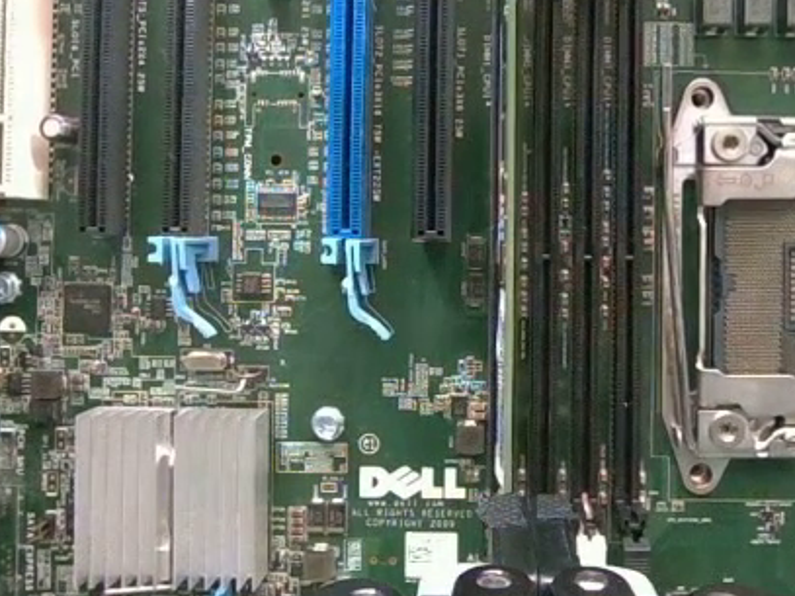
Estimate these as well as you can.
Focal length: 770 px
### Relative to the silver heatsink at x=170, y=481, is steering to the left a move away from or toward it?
Toward.

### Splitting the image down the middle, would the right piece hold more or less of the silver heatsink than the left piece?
Less.

